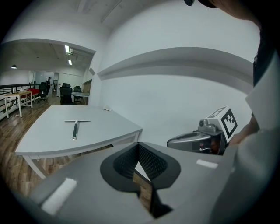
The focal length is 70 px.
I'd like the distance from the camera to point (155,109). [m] 0.63 meters or so.
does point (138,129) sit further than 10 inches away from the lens yep
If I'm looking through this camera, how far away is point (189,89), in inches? 17 inches, roughly.
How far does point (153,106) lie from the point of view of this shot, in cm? Close to 64 centimeters.
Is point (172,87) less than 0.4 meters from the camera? nope
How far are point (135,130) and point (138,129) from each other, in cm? The distance is about 6 centimeters.
